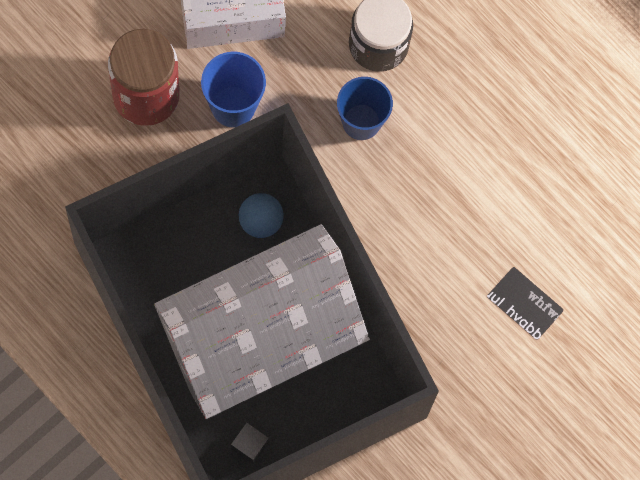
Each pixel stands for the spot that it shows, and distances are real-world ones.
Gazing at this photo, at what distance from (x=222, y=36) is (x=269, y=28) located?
0.06m

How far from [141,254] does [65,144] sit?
17.8cm

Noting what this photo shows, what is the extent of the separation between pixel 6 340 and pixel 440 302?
55.1cm

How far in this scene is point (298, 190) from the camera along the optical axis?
2930 mm

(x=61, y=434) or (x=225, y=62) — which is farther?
(x=61, y=434)

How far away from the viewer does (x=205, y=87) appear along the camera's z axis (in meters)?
2.88

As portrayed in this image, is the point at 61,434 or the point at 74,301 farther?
the point at 61,434

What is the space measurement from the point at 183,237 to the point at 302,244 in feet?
0.93

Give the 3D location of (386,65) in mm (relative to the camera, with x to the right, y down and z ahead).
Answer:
(86, -226, 2954)

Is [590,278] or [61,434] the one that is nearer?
[590,278]

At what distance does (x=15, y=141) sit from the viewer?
2.94 m

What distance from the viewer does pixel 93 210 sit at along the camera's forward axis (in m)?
2.77

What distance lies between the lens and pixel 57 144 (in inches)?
115.63

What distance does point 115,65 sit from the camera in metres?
2.82

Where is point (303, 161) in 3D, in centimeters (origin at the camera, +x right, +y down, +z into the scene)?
(-2.0, -9.7, 281.0)

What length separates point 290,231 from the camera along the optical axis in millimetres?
2915

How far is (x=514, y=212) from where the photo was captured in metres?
2.94
